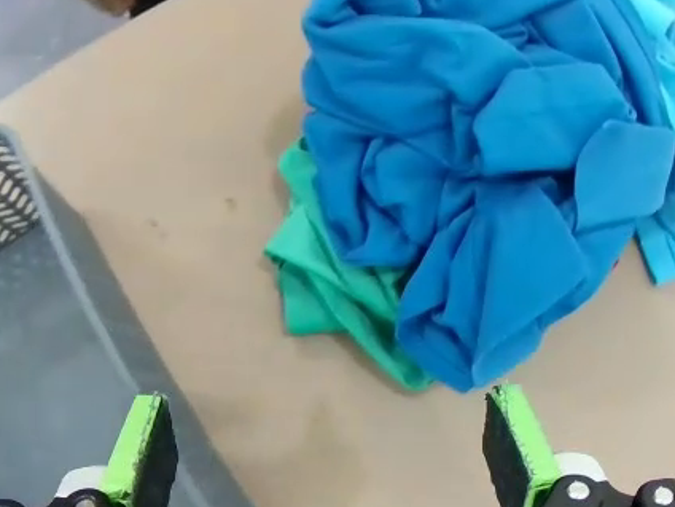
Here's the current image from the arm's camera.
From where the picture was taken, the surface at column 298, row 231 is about 35 cm away.
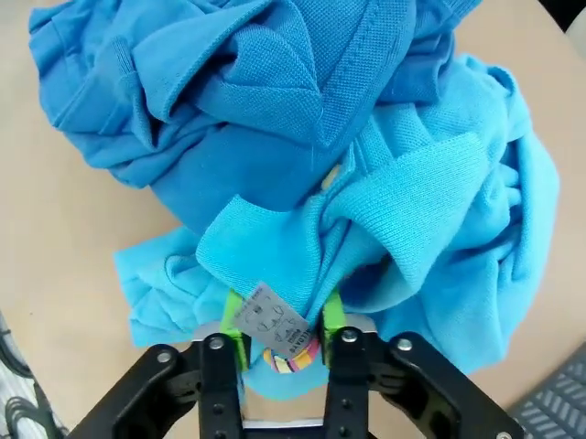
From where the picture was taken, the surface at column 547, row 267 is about 18 cm away.
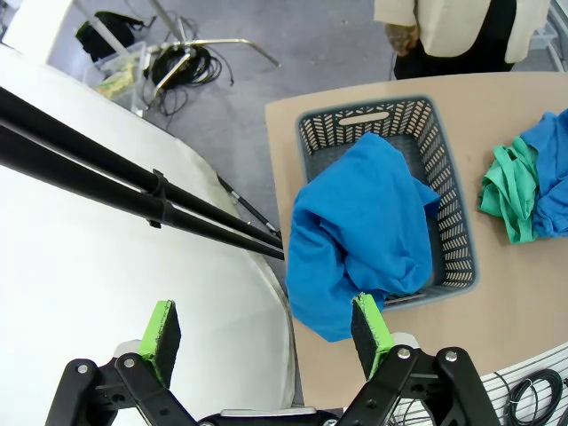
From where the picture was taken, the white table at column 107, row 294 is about 49 cm away.
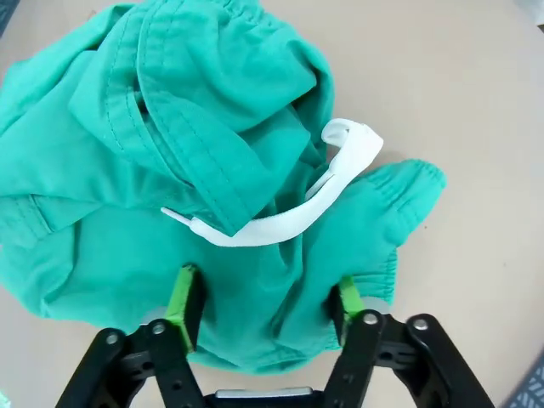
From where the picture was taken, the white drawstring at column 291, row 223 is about 10 cm away.
